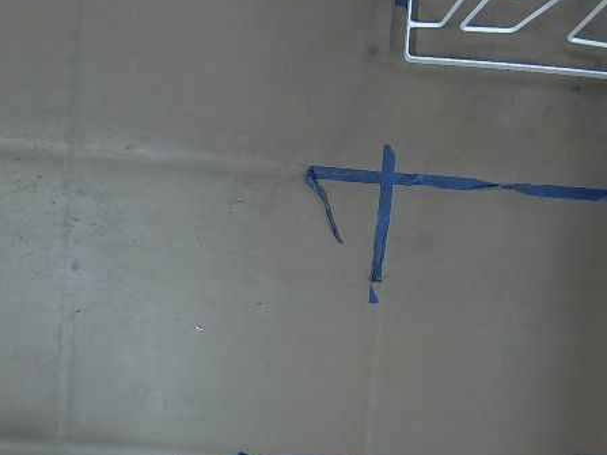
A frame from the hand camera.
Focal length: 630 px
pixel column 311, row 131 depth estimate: 50.6cm.
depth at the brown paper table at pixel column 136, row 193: 51.2cm.
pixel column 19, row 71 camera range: 51.1cm.
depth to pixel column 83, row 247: 51.5cm.
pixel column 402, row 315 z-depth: 50.9cm.
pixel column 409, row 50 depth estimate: 50.1cm.
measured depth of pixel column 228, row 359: 51.5cm.
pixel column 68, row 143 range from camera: 51.2cm.
